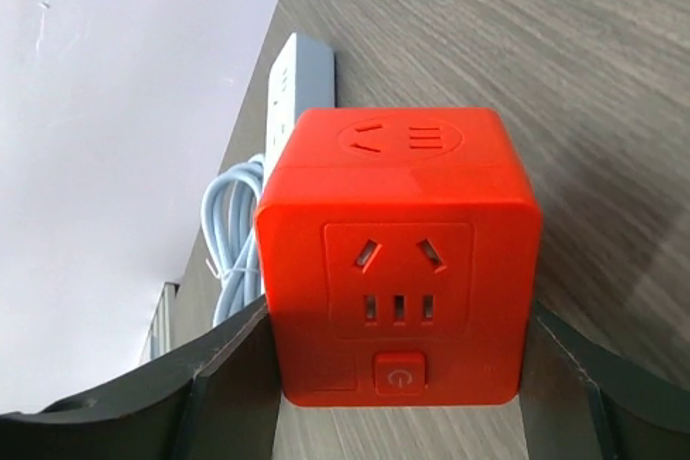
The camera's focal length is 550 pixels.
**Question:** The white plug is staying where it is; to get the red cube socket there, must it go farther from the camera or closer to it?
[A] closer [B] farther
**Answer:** B

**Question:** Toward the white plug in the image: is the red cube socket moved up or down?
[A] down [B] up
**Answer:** B

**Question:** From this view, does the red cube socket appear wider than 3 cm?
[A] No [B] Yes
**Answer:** B

